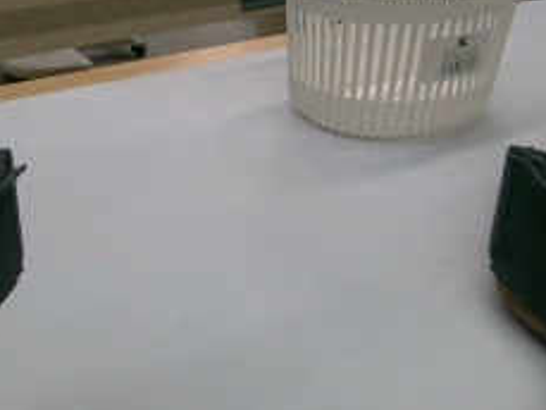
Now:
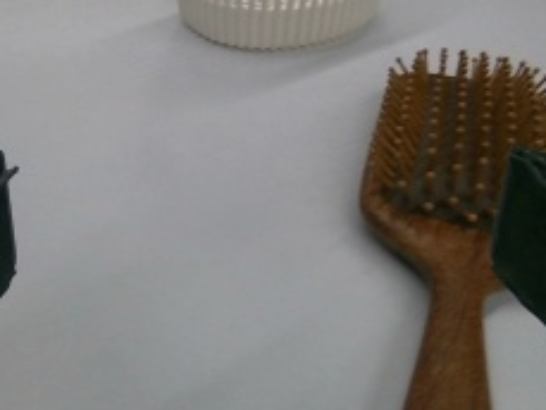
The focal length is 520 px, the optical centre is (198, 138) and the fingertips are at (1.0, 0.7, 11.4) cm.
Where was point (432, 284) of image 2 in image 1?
out of view
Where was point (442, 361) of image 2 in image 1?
out of view
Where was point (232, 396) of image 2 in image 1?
out of view
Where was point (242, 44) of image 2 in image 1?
[352, 132]
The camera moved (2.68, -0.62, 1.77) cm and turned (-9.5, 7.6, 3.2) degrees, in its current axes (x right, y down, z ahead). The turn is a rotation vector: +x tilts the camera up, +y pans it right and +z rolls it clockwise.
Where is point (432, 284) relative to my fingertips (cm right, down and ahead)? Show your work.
Same point in image 1: out of view, so can't triangulate
Estimated depth ≈ 18.4 cm
Right of the camera = (x - centre x) * depth / focal length = (432 - 198) * 18.4 / 520 = 8.3 cm
Down from the camera = (y - centre y) * depth / focal length = (284 - 138) * 18.4 / 520 = 5.2 cm
From the fingertips = (right, down, depth) - fingertips = (8.3, 5.2, 18.4) - (1.0, 0.7, 11.4) = (7.3, 4.5, 7.0) cm
Between the fingers? no
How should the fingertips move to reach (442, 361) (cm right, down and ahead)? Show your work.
Same point in image 1: out of view, so can't triangulate
Estimated depth ≈ 15.8 cm
Right of the camera = (x - centre x) * depth / focal length = (442 - 198) * 15.8 / 520 = 7.4 cm
Down from the camera = (y - centre y) * depth / focal length = (361 - 138) * 15.8 / 520 = 6.8 cm
From the fingertips = (right, down, depth) - fingertips = (7.4, 6.8, 15.8) - (1.0, 0.7, 11.4) = (6.4, 6.1, 4.4) cm
Between the fingers? no
